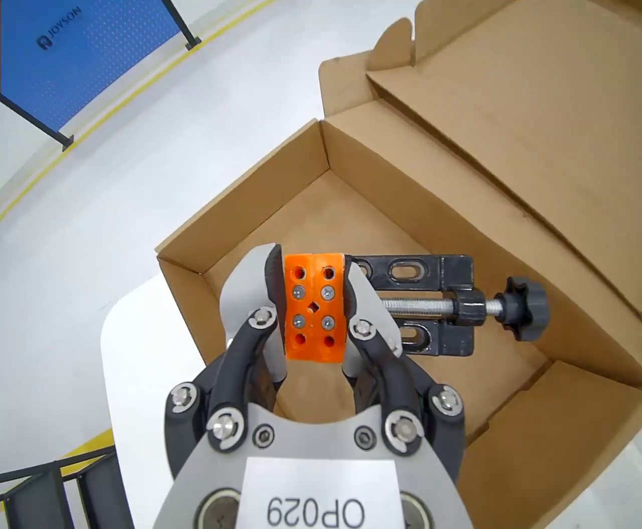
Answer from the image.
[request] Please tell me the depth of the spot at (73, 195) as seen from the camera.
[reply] Roughly 159.5 centimeters
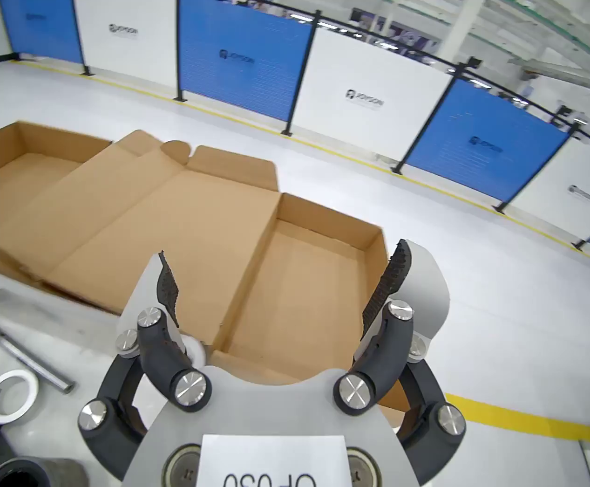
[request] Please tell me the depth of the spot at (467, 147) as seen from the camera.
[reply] Roughly 232.2 centimeters
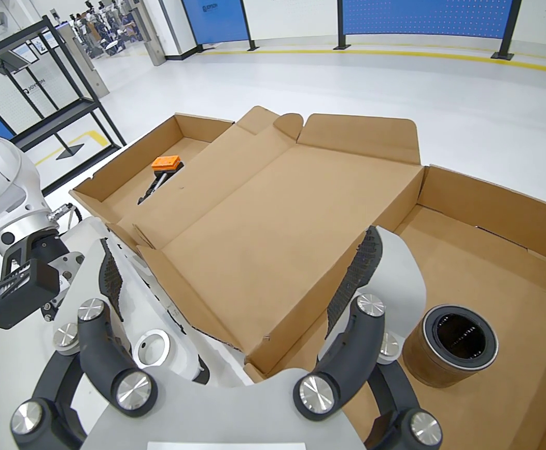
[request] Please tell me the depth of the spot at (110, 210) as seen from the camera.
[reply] Roughly 49.4 centimeters
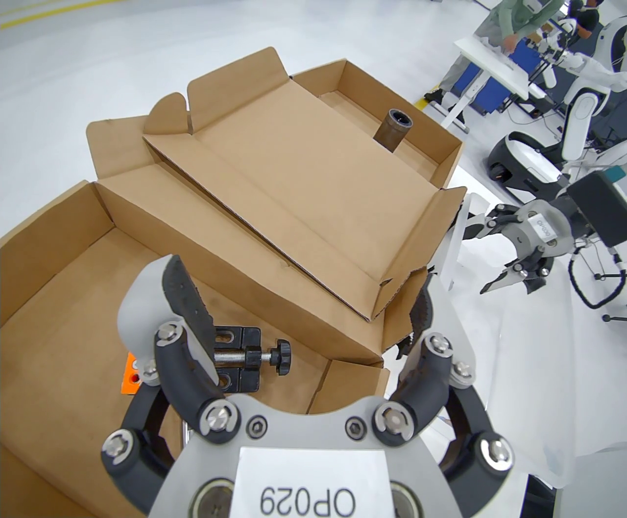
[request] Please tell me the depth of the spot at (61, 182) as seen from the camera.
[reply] Roughly 91.9 centimeters
